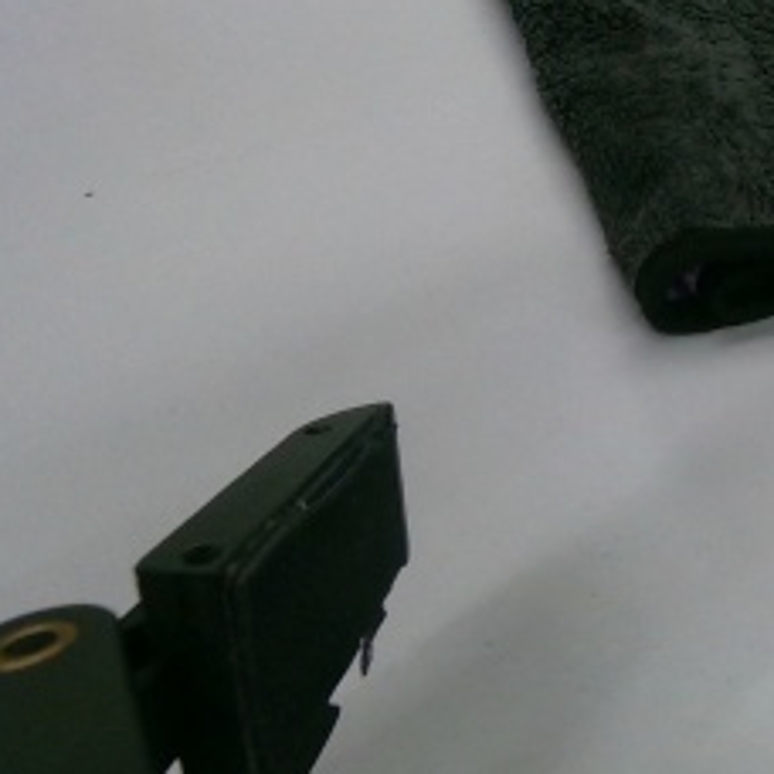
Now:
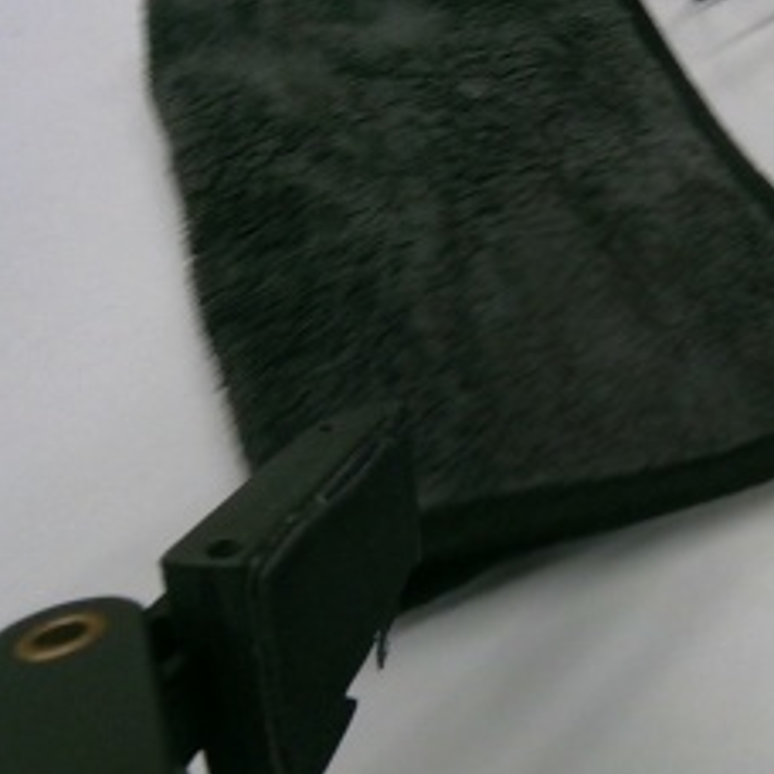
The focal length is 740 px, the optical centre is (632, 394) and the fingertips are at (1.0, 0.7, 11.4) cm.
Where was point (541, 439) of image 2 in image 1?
out of view
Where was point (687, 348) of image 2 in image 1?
out of view
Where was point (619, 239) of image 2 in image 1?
out of view
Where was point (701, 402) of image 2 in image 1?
out of view
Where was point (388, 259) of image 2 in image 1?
[714, 71]
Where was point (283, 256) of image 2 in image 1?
[627, 56]
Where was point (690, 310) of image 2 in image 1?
out of view
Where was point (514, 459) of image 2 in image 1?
out of view
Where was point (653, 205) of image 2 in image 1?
out of view
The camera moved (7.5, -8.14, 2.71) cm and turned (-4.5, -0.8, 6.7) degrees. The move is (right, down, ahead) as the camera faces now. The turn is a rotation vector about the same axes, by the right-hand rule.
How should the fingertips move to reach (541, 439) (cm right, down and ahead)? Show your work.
In image 1: out of view, so can't triangulate
Depth ≈ 15.8 cm
Right of the camera = (x − centre x) × depth / focal length = (541 − 632) × 15.8 / 740 = -1.9 cm
Down from the camera = (y − centre y) × depth / focal length = (439 − 394) × 15.8 / 740 = 1.0 cm
From the fingertips = (right, down, depth) − fingertips = (-1.9, 1.0, 15.8) − (1.0, 0.7, 11.4) = (-2.9, 0.3, 4.4) cm
Is that point where the fingertips would close? no
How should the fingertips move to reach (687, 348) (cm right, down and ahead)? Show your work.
In image 1: out of view, so can't triangulate
Depth ≈ 17.3 cm
Right of the camera = (x − centre x) × depth / focal length = (687 − 632) × 17.3 / 740 = 1.3 cm
Down from the camera = (y − centre y) × depth / focal length = (348 − 394) × 17.3 / 740 = -1.1 cm
From the fingertips = (right, down, depth) − fingertips = (1.3, -1.1, 17.3) − (1.0, 0.7, 11.4) = (0.3, -1.8, 5.9) cm
Is that point where the fingertips would close? no
